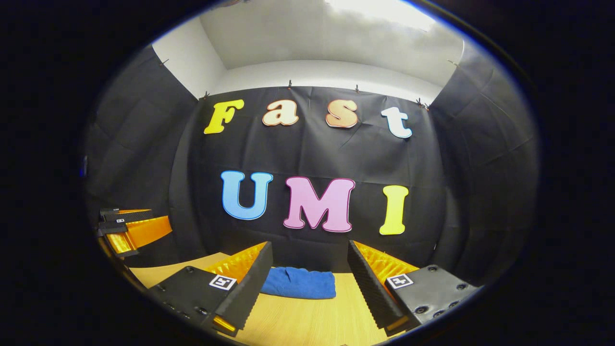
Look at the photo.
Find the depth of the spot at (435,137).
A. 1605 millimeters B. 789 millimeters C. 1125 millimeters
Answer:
B.
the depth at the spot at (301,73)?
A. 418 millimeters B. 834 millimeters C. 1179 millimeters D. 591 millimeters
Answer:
C.
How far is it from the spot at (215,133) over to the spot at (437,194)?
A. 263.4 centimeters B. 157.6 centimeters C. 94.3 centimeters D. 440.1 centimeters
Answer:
B.
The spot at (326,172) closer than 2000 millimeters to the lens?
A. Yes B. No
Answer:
A.
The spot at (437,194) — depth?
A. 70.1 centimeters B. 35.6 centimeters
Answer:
A.
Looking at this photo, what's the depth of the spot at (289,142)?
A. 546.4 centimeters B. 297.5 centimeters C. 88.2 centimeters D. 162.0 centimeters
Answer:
C.
